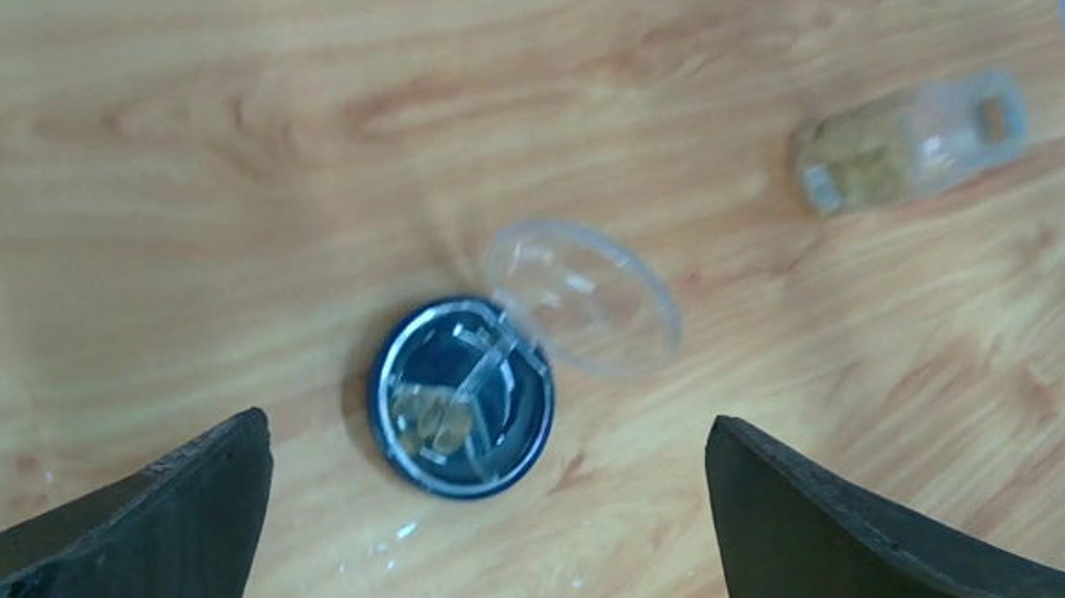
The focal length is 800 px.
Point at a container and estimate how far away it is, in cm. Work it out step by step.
Location: (909, 146)
Edges: (895, 95), (928, 195)
Size in the image = √((928 − 895)² + (195 − 95)²) = 105 px
Real size ≈ 4.9 cm
Distance from the camera = focal length × real size / size in the image = 800 × 4.9 / 105 = 37.3 cm
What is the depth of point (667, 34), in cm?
37.6
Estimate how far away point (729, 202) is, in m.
0.39
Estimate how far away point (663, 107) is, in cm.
37.1
